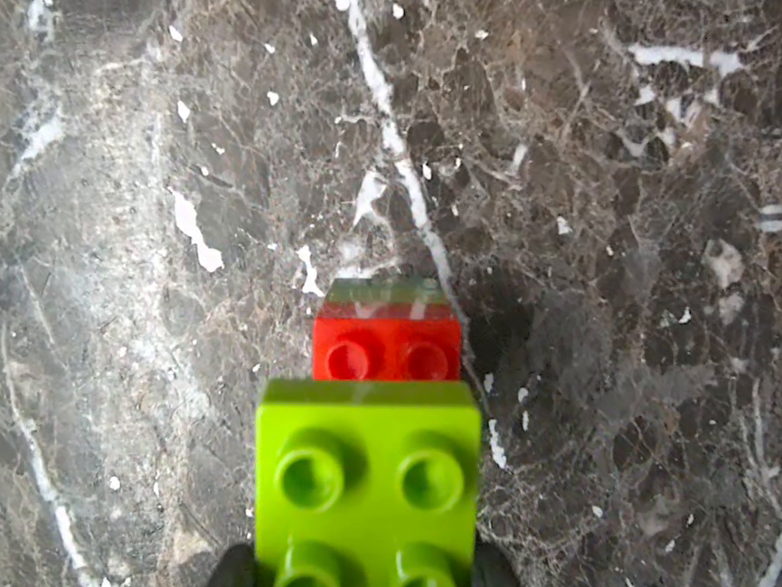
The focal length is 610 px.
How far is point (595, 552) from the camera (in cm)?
22.8
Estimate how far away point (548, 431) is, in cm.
22.6
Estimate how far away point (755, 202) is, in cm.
21.7
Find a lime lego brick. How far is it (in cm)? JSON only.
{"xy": [366, 451], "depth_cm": 8.3}
